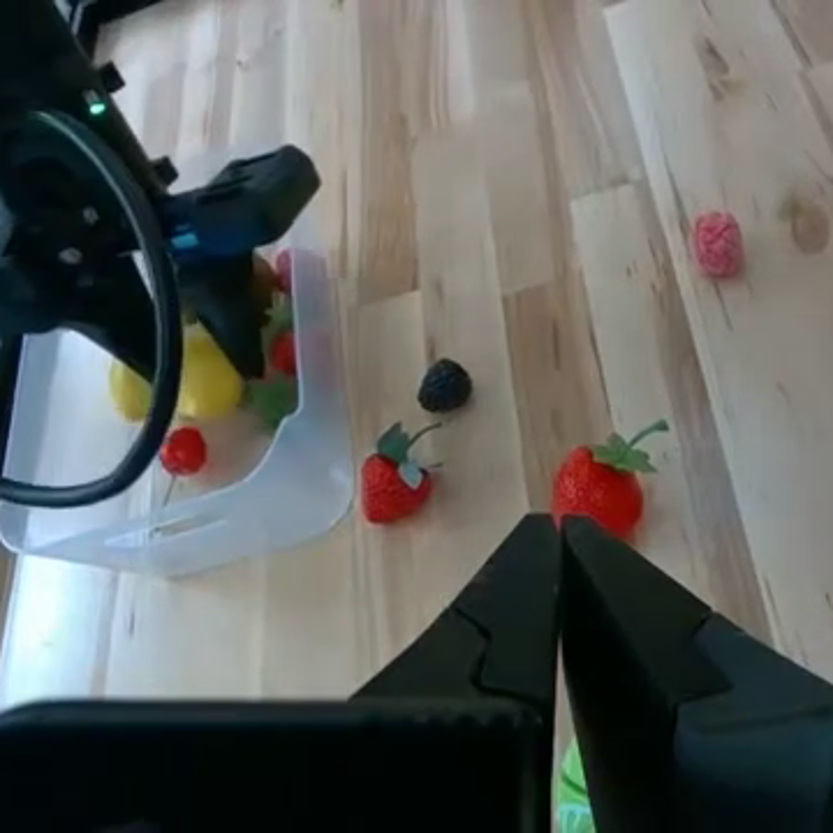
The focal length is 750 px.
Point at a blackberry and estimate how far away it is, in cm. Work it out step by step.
Pixel: (445, 385)
Edge pixels: (434, 413), (459, 363)
Span in the image = √((459 − 434)² + (413 − 363)²) = 56 px
Real span ≈ 2.6 cm
Depth = focal length × real span / span in the image = 750 × 2.6 / 56 = 34.8 cm
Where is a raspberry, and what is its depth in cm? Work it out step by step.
Pixel: (720, 239)
Edge pixels: (712, 211), (721, 278)
Span in the image = √((721 − 712)² + (278 − 211)²) = 68 px
Real span ≈ 3.1 cm
Depth = focal length × real span / span in the image = 750 × 3.1 / 68 = 34.2 cm
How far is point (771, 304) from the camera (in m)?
0.34
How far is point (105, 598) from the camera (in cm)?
37.9
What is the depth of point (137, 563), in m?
0.35
